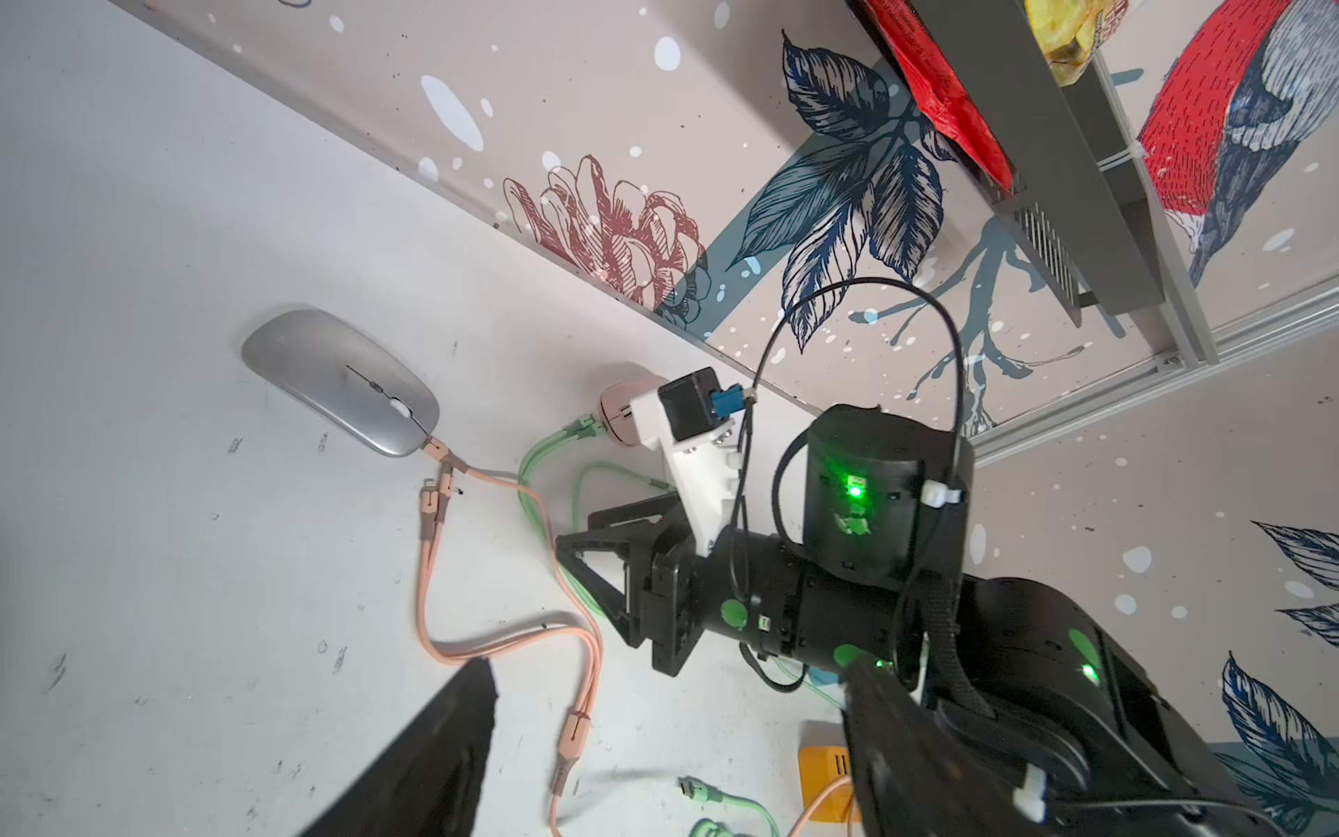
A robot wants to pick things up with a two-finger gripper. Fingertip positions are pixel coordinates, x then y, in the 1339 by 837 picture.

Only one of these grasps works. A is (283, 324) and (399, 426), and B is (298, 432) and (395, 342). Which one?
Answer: B

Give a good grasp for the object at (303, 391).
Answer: [[299, 427], [394, 346]]

